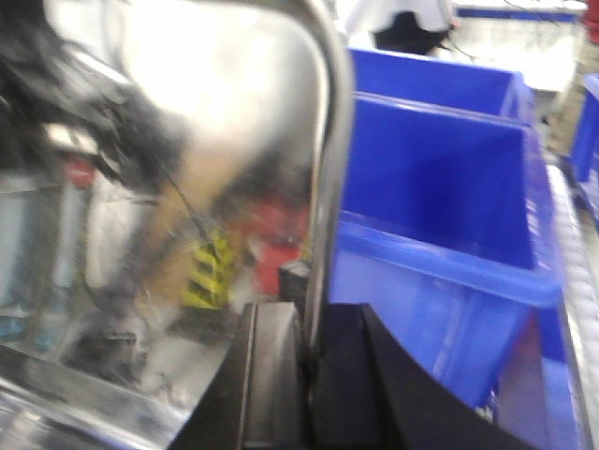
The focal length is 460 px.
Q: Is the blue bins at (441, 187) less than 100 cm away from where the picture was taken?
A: yep
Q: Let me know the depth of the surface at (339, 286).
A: 35.0 cm
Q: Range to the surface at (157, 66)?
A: 27.2 cm
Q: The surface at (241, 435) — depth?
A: 7.5 cm
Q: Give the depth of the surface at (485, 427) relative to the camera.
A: 7.0 cm
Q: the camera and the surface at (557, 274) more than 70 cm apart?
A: nope
